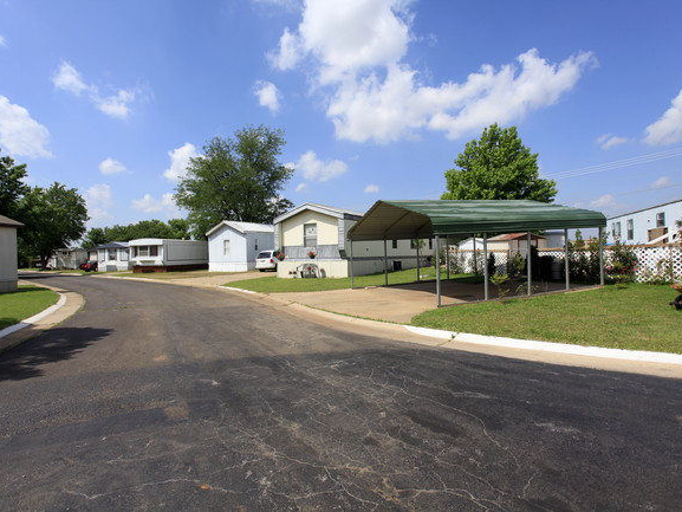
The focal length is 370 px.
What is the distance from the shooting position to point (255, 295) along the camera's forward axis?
54.1 ft

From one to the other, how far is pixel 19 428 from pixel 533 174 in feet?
119

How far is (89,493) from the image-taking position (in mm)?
2698

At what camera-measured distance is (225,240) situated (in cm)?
3347

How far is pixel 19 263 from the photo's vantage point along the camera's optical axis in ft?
210

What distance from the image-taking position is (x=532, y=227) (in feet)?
39.3

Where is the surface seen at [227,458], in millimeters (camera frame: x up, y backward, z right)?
(-1750, -3165, -984)

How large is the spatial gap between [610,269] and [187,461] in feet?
55.4

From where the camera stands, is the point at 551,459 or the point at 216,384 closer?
the point at 551,459

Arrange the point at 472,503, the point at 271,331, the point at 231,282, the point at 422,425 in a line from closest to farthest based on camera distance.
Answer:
the point at 472,503 → the point at 422,425 → the point at 271,331 → the point at 231,282

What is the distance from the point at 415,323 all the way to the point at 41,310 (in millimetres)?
12329

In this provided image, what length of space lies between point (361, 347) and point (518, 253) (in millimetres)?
14791

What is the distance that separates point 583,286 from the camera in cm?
1404

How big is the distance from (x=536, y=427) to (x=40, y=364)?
24.6 feet

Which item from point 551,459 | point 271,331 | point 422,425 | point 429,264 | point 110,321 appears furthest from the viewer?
point 429,264

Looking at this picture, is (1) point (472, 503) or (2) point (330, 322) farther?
(2) point (330, 322)

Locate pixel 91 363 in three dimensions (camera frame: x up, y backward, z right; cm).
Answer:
(-184, -620, -427)

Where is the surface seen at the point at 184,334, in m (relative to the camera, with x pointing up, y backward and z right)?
(-1.82, -8.51, -3.65)

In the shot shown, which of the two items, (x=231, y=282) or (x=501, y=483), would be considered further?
(x=231, y=282)

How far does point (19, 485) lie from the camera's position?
2.81m

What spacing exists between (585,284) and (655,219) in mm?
14719

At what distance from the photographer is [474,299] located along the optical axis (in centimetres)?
1200

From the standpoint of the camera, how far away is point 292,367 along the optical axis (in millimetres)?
5832
